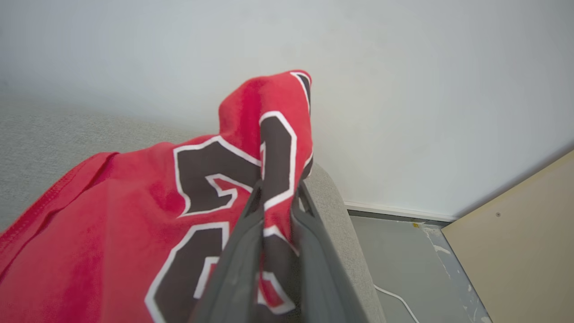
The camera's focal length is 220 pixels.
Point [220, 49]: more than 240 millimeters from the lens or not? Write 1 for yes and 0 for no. 1
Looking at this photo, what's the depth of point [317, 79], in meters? 0.374 meters
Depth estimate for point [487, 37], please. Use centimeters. 36.1 centimeters
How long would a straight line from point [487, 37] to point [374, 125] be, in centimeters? 23.2 centimeters
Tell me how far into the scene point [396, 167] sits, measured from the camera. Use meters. 0.563 meters
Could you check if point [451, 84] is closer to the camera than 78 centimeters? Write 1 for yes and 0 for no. 1
